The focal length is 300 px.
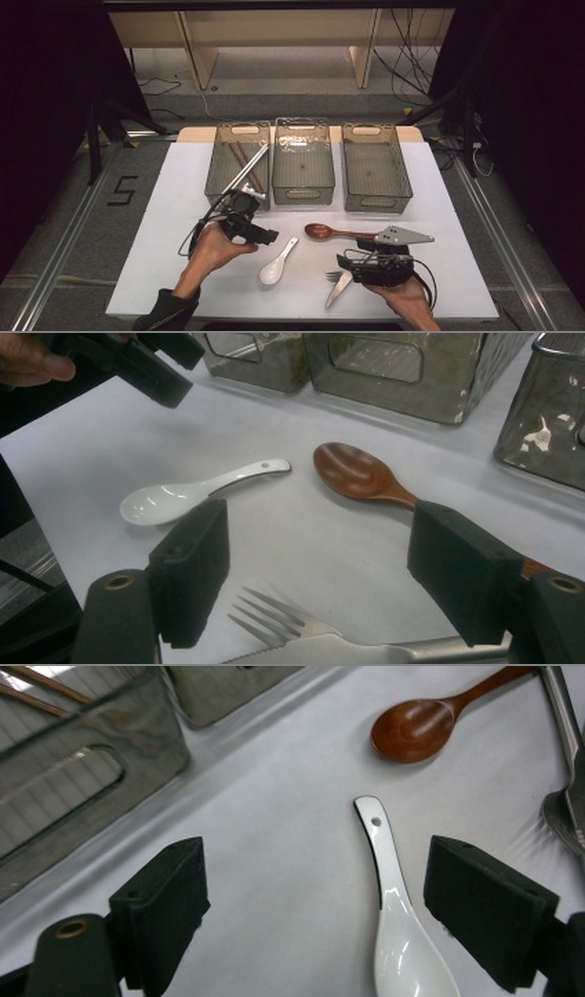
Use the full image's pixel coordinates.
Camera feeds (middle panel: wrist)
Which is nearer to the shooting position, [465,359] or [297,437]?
[465,359]

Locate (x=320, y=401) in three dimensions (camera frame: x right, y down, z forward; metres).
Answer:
(0.028, -0.097, 0.297)

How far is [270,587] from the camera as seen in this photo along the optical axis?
184 millimetres

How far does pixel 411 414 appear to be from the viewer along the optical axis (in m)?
0.25

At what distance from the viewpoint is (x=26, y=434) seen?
400 millimetres

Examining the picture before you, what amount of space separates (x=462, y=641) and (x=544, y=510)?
0.10 meters

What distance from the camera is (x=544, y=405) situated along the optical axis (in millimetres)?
158

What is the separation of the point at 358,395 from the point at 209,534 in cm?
23.4

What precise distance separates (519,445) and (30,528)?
176.7 centimetres

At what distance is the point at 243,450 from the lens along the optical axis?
0.905 ft

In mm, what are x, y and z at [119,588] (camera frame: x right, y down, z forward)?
(-36, 19, 62)

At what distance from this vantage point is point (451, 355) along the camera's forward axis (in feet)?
0.64

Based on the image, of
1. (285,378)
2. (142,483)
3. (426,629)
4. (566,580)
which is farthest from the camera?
(285,378)

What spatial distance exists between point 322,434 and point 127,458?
205mm

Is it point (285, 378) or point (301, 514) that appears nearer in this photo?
point (301, 514)

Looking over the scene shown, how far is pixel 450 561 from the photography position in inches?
3.11

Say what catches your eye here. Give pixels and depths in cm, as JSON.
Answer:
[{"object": "wooden spoon", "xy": [354, 475], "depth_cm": 20.4}, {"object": "steel fork", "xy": [282, 623], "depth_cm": 16.8}]

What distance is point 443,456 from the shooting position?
21.9 centimetres
